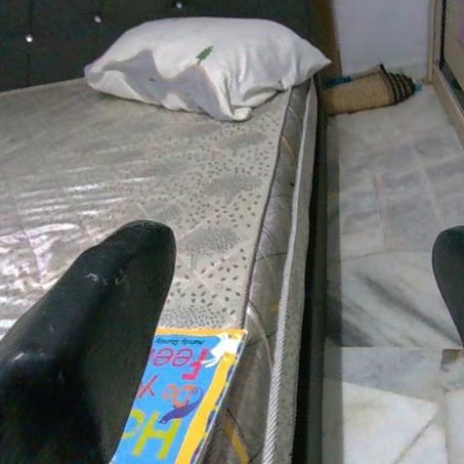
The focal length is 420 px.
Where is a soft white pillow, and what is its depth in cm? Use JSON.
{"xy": [205, 65], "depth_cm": 93.3}
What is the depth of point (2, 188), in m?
0.921
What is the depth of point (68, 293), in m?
0.065
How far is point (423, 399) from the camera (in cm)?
78.0
